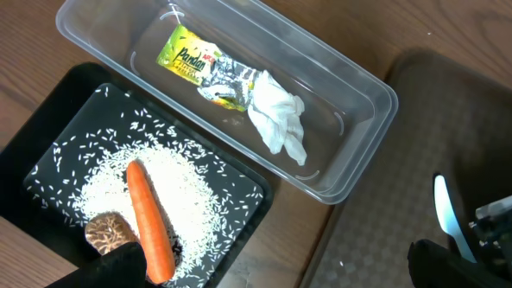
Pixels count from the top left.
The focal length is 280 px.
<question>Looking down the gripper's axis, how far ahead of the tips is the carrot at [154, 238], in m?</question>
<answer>0.168 m</answer>
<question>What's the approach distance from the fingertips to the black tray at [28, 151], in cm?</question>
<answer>22.4 cm</answer>
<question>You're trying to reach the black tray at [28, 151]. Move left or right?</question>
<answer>Left</answer>
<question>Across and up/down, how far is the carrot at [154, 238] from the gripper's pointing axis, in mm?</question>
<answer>139 mm left, then 147 mm down</answer>
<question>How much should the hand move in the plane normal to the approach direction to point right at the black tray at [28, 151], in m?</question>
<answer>0.295 m left, then 0.067 m down</answer>
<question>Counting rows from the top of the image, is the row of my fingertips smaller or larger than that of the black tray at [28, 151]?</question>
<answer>Larger</answer>
